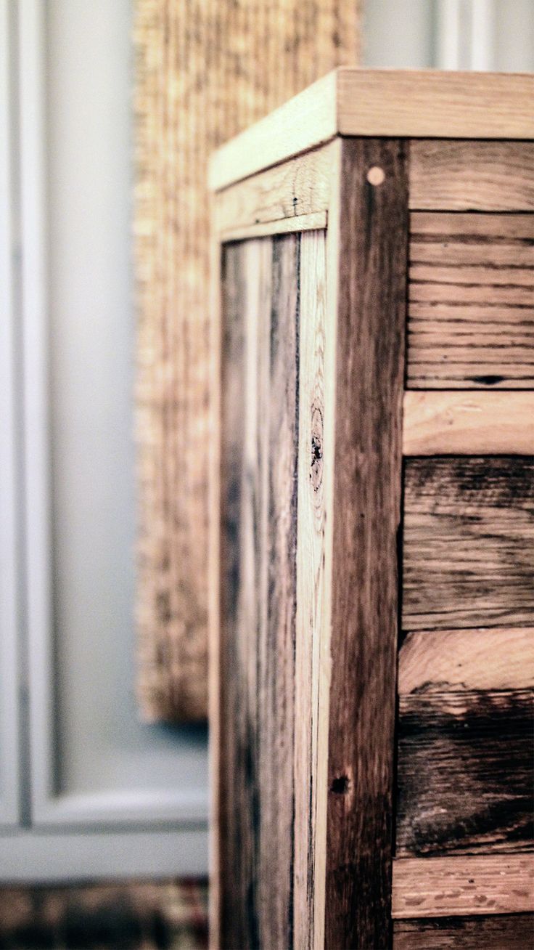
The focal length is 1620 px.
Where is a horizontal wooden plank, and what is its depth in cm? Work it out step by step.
Position in the image: (278, 135)
Opposite edges: (207, 181), (336, 97)
Size in pixels = sqrt((336 - 207)^2 + (181 - 97)^2) = 154 px
True size: about 13.1 cm
Depth = focal length * true size / size in pixels = 1620 * 13.1 / 154 = 137.8 cm
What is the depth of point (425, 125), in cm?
118.9
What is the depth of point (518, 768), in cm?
126.9
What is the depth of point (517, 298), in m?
1.225
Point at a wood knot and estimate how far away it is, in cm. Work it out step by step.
Position in the image: (315, 449)
Opposite edges: (315, 490), (317, 406)
Size in pixels = sqrt((317 - 315)^2 + (490 - 406)^2) = 84 px
True size: about 6.7 cm
Depth = focal length * true size / size in pixels = 1620 * 6.7 / 84 = 129.2 cm
